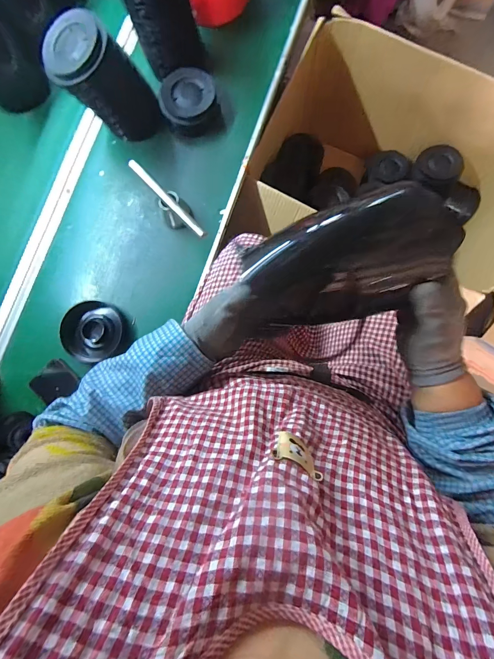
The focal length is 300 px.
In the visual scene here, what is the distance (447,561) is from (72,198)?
2.618ft

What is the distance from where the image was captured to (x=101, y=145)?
649 mm

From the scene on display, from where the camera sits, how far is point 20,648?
0.147 m

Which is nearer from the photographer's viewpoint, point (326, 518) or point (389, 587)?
point (389, 587)

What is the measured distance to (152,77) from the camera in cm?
67.1

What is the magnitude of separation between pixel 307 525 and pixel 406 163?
3.462ft

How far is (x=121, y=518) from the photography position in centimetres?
20.5

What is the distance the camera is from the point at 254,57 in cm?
65.6

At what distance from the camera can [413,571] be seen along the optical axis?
0.198 meters

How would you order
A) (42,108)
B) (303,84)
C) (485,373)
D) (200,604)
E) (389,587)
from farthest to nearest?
1. (485,373)
2. (303,84)
3. (42,108)
4. (389,587)
5. (200,604)

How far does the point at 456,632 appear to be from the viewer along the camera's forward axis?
17.5 cm

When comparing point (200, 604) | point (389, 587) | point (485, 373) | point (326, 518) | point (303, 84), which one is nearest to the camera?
point (200, 604)

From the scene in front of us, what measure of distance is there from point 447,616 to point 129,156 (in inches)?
31.94

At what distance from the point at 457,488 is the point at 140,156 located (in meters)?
0.776

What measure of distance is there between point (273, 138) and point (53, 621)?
1036mm

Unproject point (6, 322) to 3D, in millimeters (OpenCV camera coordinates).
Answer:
(-484, -14, 595)

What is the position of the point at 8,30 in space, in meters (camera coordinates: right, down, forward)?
(-0.469, -0.590, 0.582)

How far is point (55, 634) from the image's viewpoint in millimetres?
154

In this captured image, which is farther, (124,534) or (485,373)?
(485,373)

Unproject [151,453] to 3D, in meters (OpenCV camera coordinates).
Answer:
(-0.084, 0.109, 0.260)

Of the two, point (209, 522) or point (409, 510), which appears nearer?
point (209, 522)

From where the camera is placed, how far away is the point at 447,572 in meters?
0.201

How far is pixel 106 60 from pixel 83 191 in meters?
0.236
